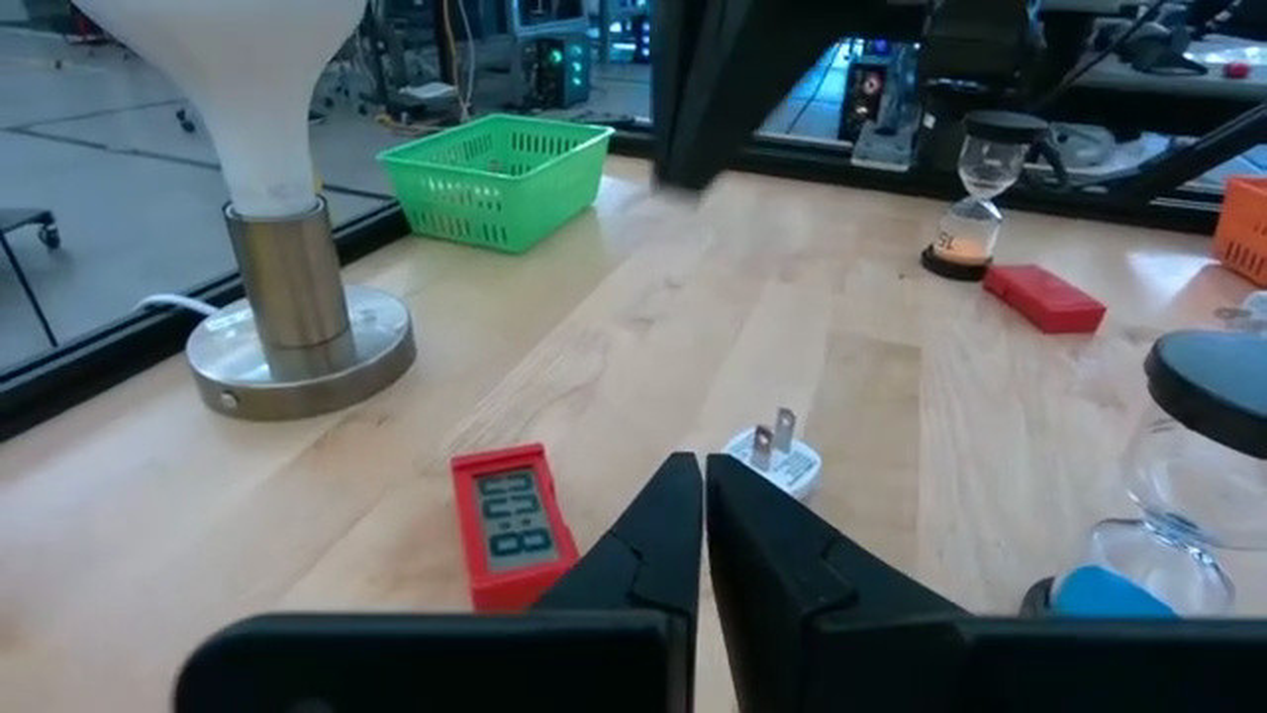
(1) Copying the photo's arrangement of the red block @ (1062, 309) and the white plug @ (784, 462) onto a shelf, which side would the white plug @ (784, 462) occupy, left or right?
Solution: left
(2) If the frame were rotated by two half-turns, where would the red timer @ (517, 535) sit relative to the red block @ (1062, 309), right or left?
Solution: left
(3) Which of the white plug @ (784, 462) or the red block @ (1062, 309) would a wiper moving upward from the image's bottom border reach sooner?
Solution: the white plug
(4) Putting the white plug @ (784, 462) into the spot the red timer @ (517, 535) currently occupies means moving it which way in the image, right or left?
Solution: left
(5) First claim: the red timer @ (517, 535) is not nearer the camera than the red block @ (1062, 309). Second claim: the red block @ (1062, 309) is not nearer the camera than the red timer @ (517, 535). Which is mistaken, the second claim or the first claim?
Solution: the first claim
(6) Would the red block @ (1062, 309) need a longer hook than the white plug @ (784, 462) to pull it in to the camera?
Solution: yes
